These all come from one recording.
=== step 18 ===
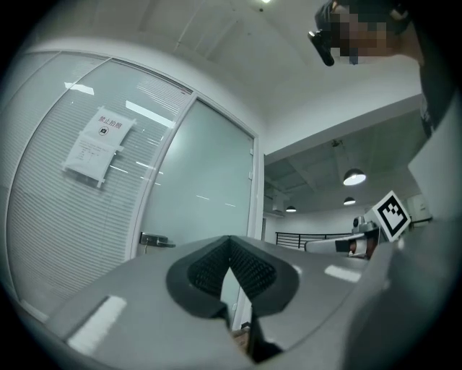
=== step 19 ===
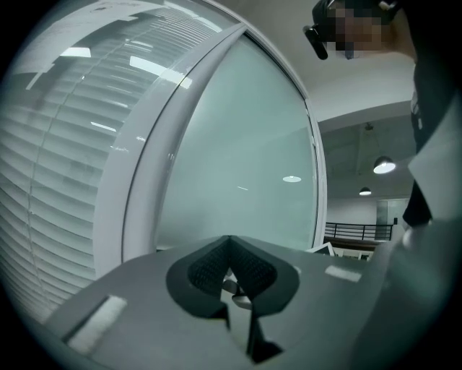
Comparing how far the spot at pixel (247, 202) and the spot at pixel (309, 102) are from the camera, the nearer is the spot at pixel (247, 202).
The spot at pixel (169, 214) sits 15.1 centimetres from the camera.
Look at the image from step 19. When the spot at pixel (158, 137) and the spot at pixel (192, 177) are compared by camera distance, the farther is the spot at pixel (192, 177).
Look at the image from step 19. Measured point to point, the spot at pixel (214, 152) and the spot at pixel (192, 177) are 6.6 centimetres apart.
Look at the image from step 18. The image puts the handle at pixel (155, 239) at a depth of 50.0 centimetres.
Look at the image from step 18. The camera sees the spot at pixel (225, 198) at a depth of 84.9 centimetres.
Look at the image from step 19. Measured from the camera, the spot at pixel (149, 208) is 10.8 centimetres away.
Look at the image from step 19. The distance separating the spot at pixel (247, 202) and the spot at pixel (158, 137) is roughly 20.7 centimetres.
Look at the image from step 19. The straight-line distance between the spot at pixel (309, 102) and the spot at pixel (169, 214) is 139.3 centimetres.
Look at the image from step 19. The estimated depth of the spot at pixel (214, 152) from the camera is 20.4 centimetres.
